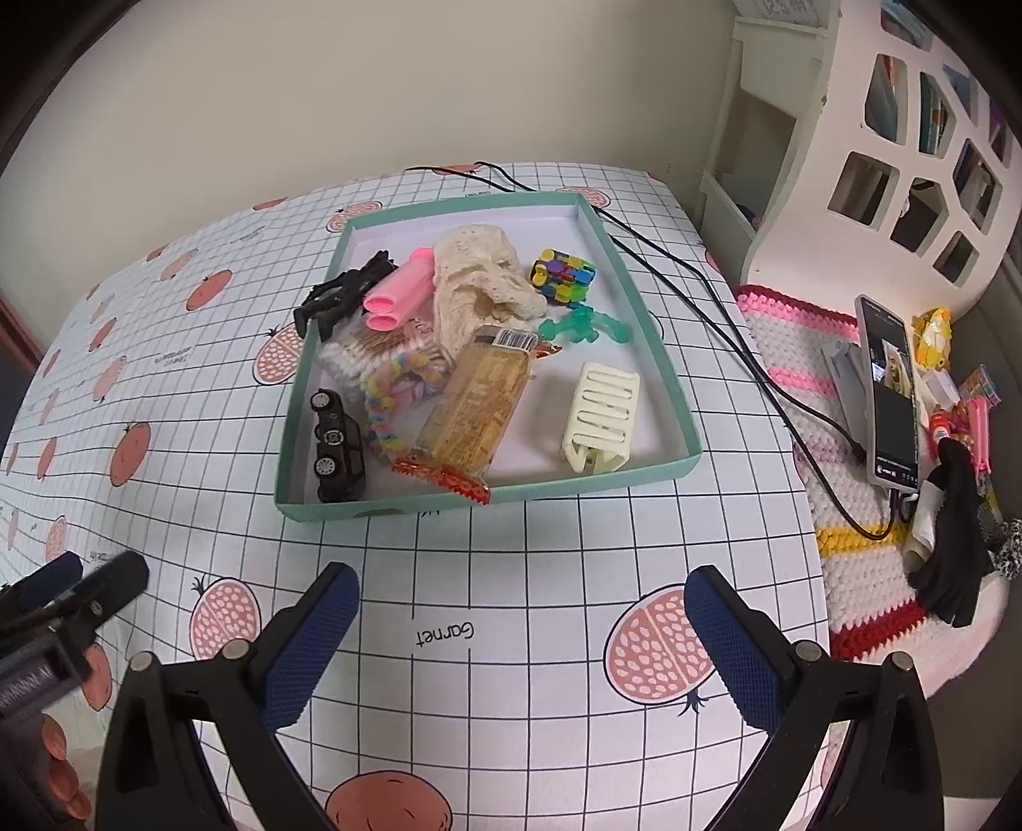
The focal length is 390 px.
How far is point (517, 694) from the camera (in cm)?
16.6
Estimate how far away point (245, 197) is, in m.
0.439
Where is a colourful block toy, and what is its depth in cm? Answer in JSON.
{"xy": [562, 278], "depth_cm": 25.7}
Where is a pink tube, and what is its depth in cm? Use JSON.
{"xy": [399, 295], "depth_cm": 20.4}
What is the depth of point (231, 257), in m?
0.355
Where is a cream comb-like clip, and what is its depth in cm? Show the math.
Location: (598, 434)
Edges: (569, 413), (632, 429)
Apparent size = sqrt((632 - 569)^2 + (429 - 413)^2) = 65 px
Actual size ≈ 3.0 cm
Distance from the camera = focal length * actual size / apparent size = 390 * 3.0 / 65 = 18.0 cm
